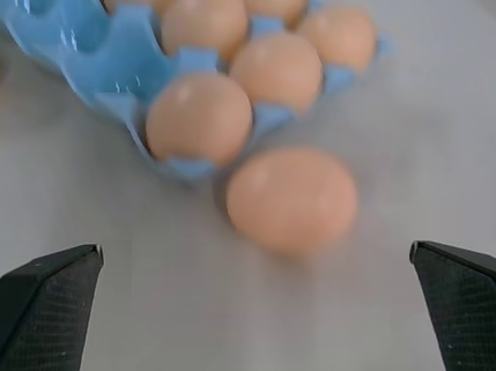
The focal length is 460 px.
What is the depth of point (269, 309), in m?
0.174
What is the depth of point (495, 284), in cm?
7.2
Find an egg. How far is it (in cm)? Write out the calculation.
Location: (291, 198)
Edge pixels: (224, 202), (357, 202)
Size in the image = 357 − 224 = 133 px
True size ≈ 5.5 cm
Depth = focal length × true size / size in the image = 460 × 5.5 / 133 = 19.0 cm
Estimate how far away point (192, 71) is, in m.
0.214
